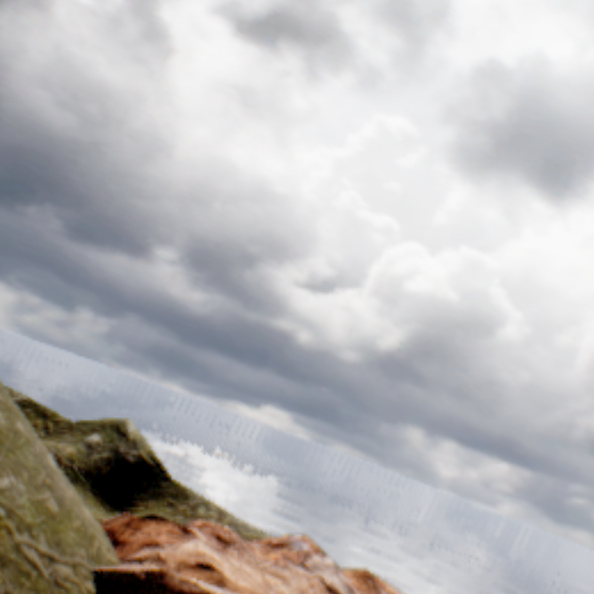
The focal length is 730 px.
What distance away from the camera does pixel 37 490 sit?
1115 inches

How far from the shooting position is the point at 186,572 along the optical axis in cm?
2992

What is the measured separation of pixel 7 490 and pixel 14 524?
1.32m

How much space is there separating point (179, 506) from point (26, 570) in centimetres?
2238

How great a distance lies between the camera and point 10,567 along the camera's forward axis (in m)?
24.7

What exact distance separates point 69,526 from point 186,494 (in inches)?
790

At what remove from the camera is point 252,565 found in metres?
35.5

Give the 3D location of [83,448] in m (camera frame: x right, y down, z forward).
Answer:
(-12.96, 8.92, 47.78)

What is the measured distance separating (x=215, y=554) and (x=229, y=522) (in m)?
13.9

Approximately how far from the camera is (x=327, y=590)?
3758 centimetres

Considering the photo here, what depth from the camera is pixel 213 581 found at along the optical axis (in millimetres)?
29831

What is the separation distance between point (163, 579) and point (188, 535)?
5.63m

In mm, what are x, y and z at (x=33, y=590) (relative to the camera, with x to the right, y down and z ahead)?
(-8122, 8912, 24961)

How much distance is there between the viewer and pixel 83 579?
2750cm

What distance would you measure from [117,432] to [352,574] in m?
17.5

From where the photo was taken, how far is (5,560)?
24666mm

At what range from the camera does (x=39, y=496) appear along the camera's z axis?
28.2m

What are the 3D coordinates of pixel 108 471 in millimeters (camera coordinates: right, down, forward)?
(-11276, 10214, 47349)
